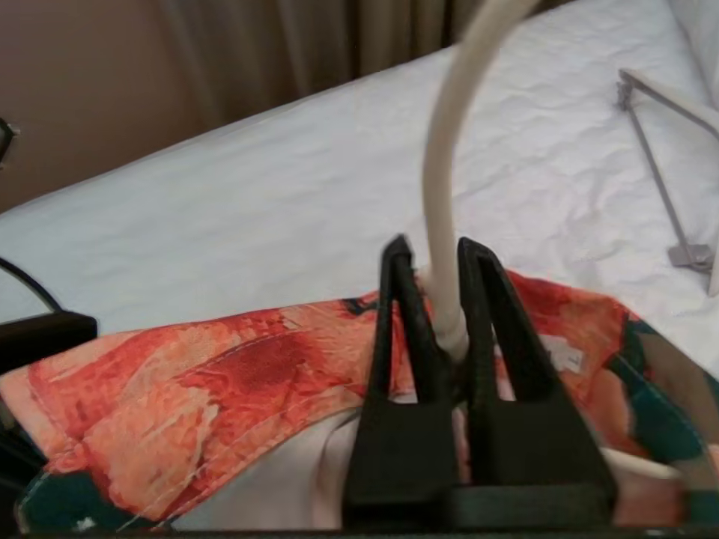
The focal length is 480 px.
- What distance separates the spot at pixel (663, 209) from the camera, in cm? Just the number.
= 55.2
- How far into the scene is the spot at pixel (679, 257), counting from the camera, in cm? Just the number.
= 51.0
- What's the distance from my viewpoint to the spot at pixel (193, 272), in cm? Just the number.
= 64.5
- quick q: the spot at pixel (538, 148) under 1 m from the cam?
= yes
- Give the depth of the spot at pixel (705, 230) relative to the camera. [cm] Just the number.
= 51.9
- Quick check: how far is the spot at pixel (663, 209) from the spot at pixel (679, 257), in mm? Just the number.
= 73
